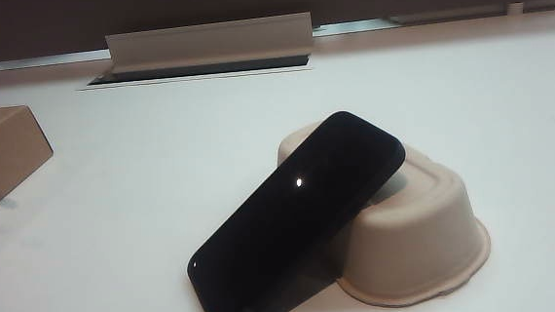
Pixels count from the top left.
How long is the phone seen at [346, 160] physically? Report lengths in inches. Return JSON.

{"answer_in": 6.5}

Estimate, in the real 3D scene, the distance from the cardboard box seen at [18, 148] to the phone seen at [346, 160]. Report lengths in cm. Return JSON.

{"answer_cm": 39.5}

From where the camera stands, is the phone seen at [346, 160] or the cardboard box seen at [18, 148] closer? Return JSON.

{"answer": "phone"}

